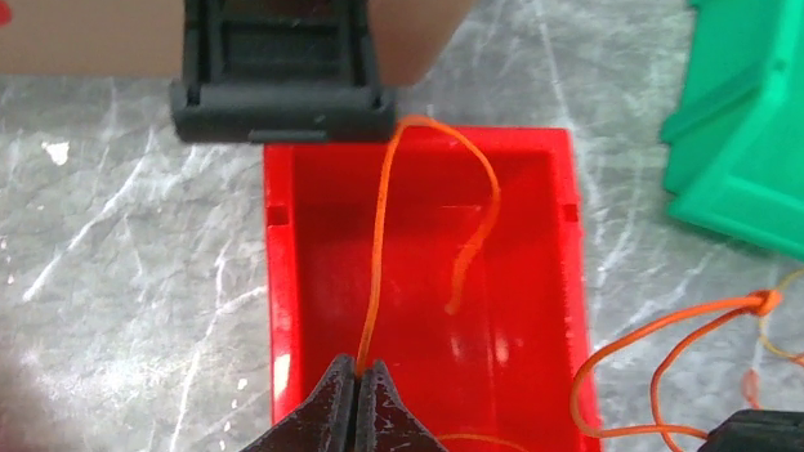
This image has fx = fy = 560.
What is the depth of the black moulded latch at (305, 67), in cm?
13.4
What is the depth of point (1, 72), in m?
0.246
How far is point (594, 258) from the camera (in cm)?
30.3
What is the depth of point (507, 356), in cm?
26.7
